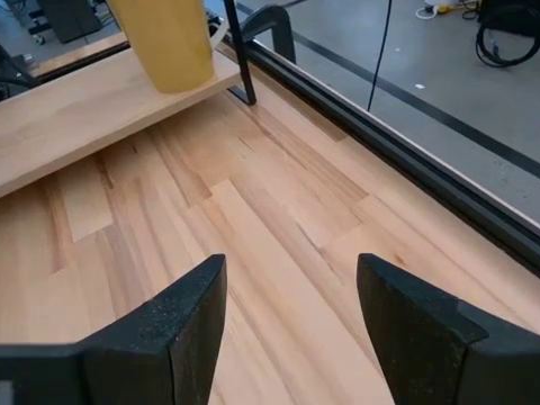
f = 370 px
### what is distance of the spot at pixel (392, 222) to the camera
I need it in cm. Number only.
30.7

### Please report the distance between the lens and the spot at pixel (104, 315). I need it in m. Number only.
0.286

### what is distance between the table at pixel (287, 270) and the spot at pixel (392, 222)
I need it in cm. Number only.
9.7

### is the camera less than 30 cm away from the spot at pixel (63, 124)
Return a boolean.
false

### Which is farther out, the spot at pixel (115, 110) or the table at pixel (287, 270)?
spot at pixel (115, 110)

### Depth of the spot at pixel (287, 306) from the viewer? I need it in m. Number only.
0.269

